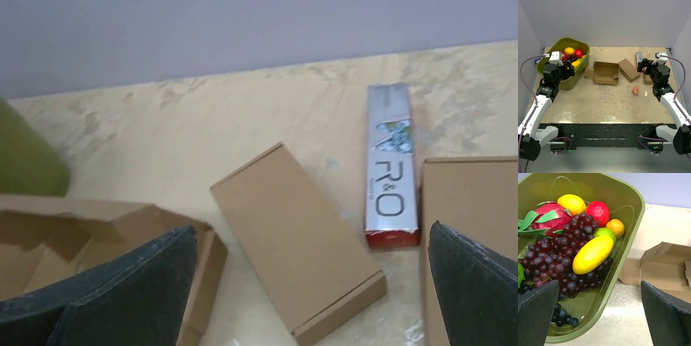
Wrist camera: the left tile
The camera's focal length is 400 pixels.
fingertips to the white-and-red carton at pixel 390,162 along approach axis: 19.3 cm
finger-to-closed brown box at pixel 296,240 gap: 22.0 cm
lateral correction for the white-and-red carton at pixel 390,162: right
